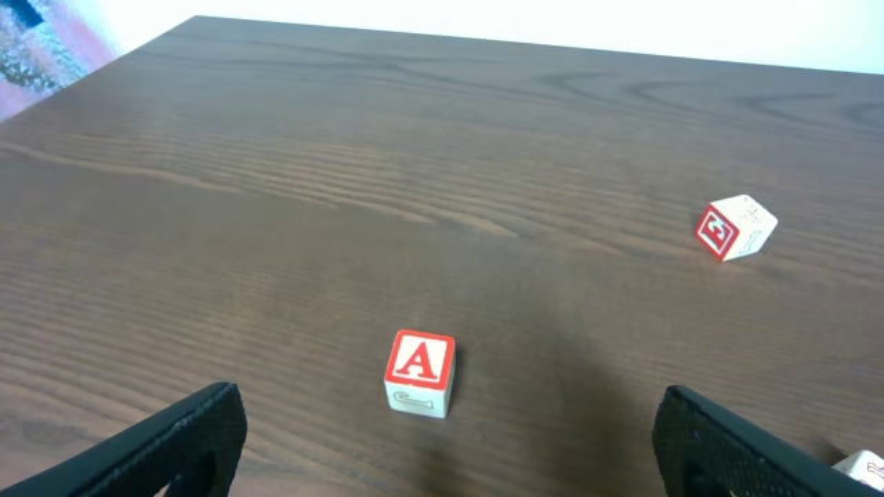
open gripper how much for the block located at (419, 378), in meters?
0.03 m
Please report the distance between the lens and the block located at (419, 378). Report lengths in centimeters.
21 cm
